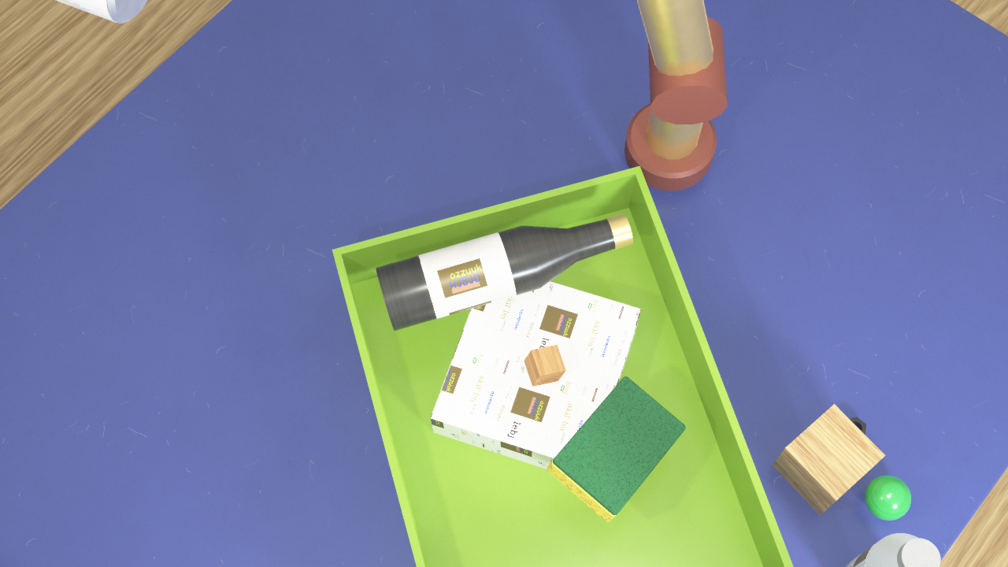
What's the camera depth reading for the sponge located at column 616, row 449?
A: 22.6 inches
B: 41.8 inches
C: 77.2 inches
D: 142.7 inches
=> B: 41.8 inches
Please report the distance between the lens and the spot at column 639, row 67.
A: 535.9 inches
B: 51.4 inches
C: 112.2 inches
D: 245.2 inches
=> B: 51.4 inches
Range to the cube located at column 828, row 459?
A: 42.4 inches
B: 73.4 inches
=> A: 42.4 inches
So how far away from us is the box located at column 500, row 381 in this picture?
A: 29.2 inches
B: 44.1 inches
=> B: 44.1 inches
Distance of the spot at column 662, row 287 from the lens?
A: 46.8 inches
B: 6.2 inches
C: 23.8 inches
D: 12.1 inches
=> A: 46.8 inches
